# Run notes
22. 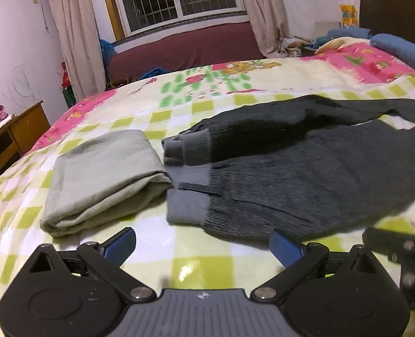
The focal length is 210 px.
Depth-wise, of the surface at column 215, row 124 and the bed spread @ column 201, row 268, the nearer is the bed spread @ column 201, row 268.
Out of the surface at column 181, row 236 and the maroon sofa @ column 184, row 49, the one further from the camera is the maroon sofa @ column 184, row 49.
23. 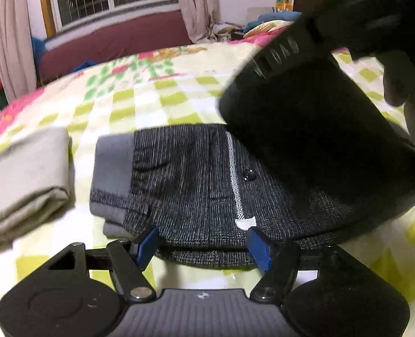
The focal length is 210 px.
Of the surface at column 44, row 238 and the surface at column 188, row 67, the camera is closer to the surface at column 44, row 238.
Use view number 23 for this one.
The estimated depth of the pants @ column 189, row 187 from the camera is 20.1 cm.
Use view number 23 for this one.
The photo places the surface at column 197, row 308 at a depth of 5.2 cm.
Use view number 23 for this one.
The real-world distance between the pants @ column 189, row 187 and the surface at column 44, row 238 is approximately 16.9 cm.
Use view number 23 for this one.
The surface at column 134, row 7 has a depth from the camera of 155.2 cm.
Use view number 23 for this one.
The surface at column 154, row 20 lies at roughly 158.9 cm from the camera.
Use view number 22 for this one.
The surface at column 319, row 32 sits 161.7 cm from the camera.
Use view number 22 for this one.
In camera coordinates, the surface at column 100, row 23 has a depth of 171.9 cm.
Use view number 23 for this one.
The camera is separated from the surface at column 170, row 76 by 55.5 cm.
